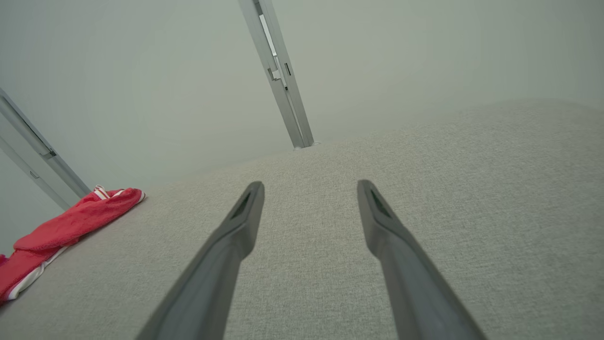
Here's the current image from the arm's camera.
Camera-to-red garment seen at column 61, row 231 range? 414 millimetres.
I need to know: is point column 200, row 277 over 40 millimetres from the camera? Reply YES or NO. YES.
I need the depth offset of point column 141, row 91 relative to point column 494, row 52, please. 153 millimetres.
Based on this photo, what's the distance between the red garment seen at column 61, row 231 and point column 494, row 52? 1066 millimetres.
